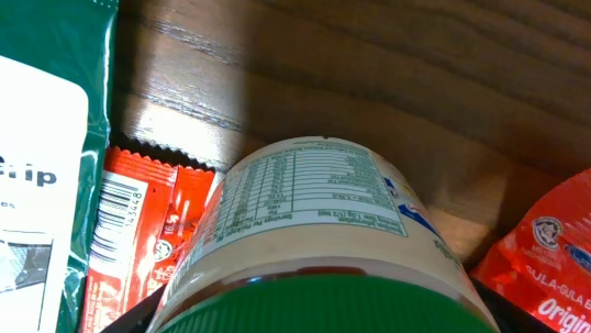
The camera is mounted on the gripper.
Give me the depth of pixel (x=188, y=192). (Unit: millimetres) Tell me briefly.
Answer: The z-distance from the camera to pixel (x=188, y=192) is 107 mm.
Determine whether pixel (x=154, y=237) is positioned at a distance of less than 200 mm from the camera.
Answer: yes
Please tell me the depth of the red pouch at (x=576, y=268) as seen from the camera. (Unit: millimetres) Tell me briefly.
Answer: The camera sees the red pouch at (x=576, y=268) at a depth of 92 mm.
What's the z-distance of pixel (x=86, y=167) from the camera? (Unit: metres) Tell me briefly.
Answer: The camera is separated from pixel (x=86, y=167) by 0.096 m.
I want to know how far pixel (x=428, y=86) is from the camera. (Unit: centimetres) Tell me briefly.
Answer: Measured from the camera, pixel (x=428, y=86) is 9.8 cm away.
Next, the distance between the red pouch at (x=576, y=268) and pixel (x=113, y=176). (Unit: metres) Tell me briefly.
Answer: The vector from the red pouch at (x=576, y=268) to pixel (x=113, y=176) has a length of 0.130 m.
